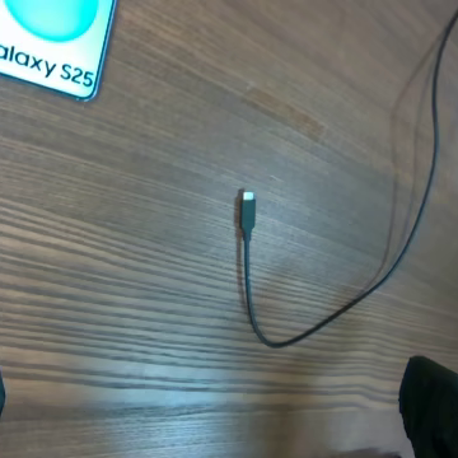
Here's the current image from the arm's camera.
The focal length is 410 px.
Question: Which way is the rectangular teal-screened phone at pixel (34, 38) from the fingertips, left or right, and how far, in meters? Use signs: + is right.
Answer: -0.094

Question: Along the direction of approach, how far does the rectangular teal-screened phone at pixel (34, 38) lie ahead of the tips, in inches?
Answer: 7.0

